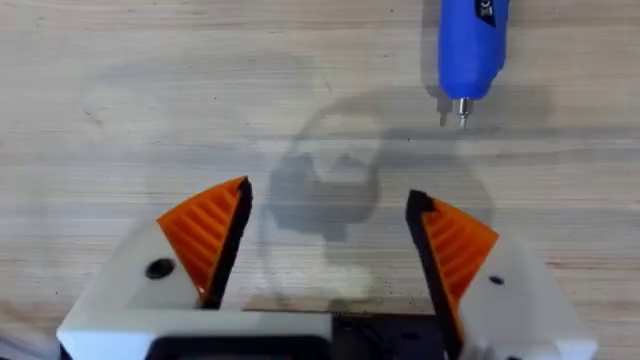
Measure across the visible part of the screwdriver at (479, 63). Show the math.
True span ≈ 4.5 cm
Edge pixels: (438, 63), (504, 63)
Span in the image = 504 - 438 = 66 px
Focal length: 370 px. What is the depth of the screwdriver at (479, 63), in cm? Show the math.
Depth = focal length · true span / span in the image = 370 · 4.5 / 66 = 25.2 cm
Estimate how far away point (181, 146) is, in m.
0.31
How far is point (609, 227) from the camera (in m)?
0.30
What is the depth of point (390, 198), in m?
0.31
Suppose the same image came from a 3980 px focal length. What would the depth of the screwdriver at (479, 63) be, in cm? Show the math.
Depth = focal length · true span / span in the image = 3980 · 4.5 / 66 = 271.4 cm
